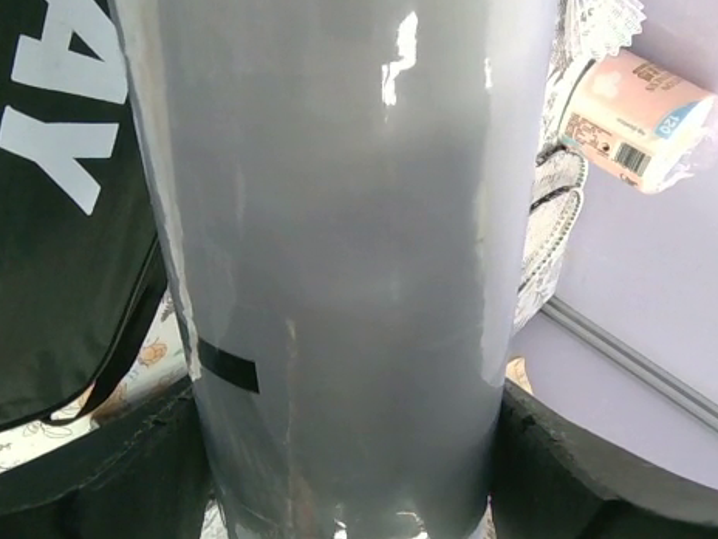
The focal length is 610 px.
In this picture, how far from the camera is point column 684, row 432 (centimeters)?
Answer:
92 cm
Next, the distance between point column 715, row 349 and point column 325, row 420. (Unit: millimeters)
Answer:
903 mm
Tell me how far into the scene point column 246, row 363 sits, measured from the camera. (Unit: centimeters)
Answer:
9 cm
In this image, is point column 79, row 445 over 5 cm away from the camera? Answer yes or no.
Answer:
Yes
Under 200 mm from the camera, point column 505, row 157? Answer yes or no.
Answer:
Yes
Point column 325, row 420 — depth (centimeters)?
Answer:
9 cm
